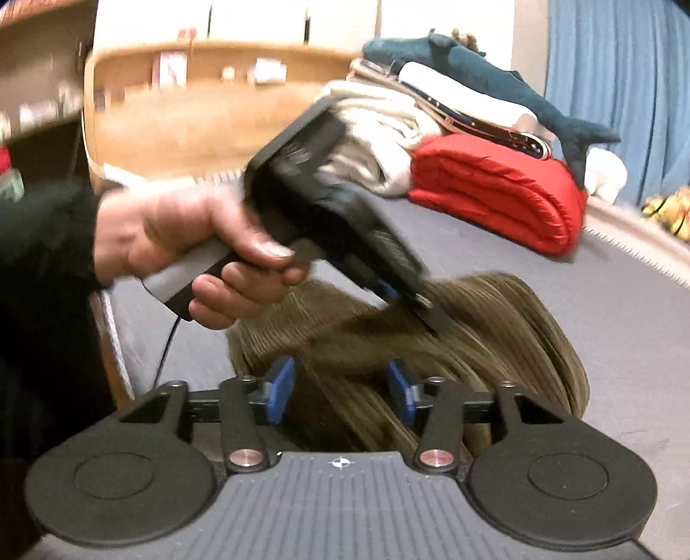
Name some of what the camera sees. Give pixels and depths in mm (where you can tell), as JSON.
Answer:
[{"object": "pants", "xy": [496, 328]}, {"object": "wooden shelf", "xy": [193, 107], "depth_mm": 973}, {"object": "blue shark plush", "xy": [496, 81], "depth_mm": 843}, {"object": "folded red blanket", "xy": [500, 188], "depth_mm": 786}]

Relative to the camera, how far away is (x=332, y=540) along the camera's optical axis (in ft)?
0.123

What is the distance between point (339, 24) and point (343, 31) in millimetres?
47

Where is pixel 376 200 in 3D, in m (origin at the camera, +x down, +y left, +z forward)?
(-0.310, -0.112, 1.049)

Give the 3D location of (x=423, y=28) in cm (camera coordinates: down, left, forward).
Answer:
(-131.2, -39.7, 116.4)

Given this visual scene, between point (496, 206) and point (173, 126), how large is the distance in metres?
1.138

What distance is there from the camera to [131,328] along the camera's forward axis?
17.18 inches

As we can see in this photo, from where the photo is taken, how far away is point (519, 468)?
49 mm

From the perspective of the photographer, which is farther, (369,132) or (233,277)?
(369,132)

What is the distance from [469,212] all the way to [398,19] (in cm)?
127.9

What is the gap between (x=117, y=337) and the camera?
41.2cm

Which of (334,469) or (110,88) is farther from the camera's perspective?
(110,88)

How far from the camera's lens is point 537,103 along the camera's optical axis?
0.770 meters

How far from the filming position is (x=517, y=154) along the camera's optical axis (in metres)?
0.786

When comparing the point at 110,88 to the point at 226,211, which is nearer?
the point at 226,211

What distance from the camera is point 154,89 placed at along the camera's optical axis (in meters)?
0.837

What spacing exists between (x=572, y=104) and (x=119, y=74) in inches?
86.93

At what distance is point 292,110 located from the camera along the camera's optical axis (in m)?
1.235
